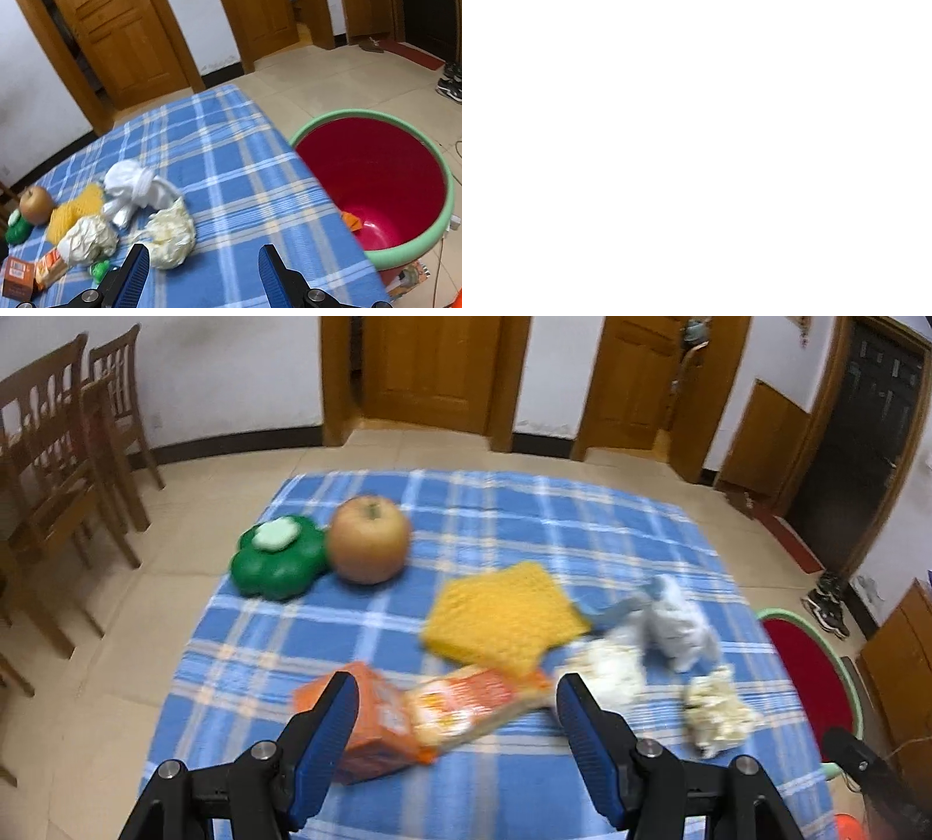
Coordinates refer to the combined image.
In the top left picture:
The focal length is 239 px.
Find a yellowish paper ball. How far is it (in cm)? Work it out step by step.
Position in the image: (171, 232)
Edges: (156, 213), (182, 263)
Size in the image = sqrt((182 - 156)**2 + (263 - 213)**2) = 56 px
Actual size ~ 5.2 cm
Depth = focal length * actual size / size in the image = 239 * 5.2 / 56 = 22.2 cm
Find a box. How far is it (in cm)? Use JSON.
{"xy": [17, 278], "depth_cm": 21.9}
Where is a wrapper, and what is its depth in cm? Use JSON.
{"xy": [52, 269], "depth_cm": 24.8}
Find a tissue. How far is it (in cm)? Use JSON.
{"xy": [138, 190], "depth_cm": 24.0}
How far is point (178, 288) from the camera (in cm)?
20.2
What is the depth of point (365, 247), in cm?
38.3
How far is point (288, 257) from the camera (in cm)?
18.7
